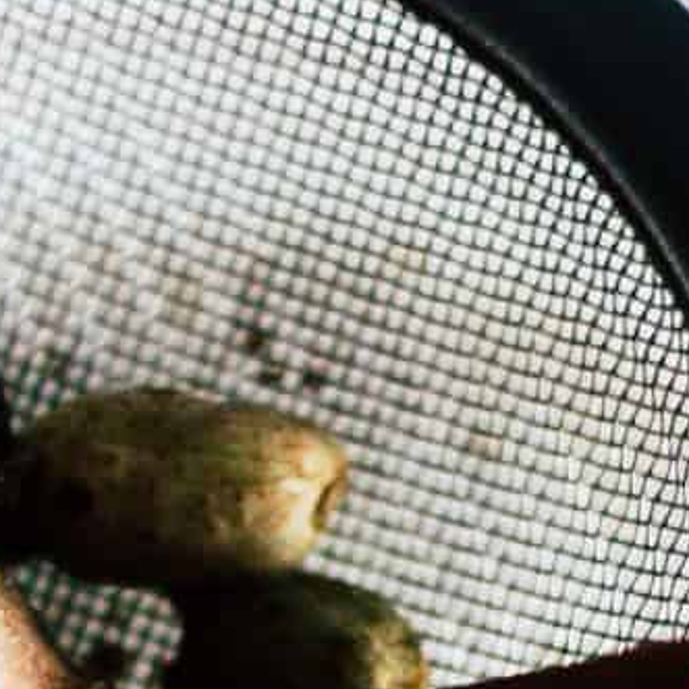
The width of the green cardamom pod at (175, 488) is 0.010 m.
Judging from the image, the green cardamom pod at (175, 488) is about 0.017 m long.
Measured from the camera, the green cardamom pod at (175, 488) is 0.199 m away.
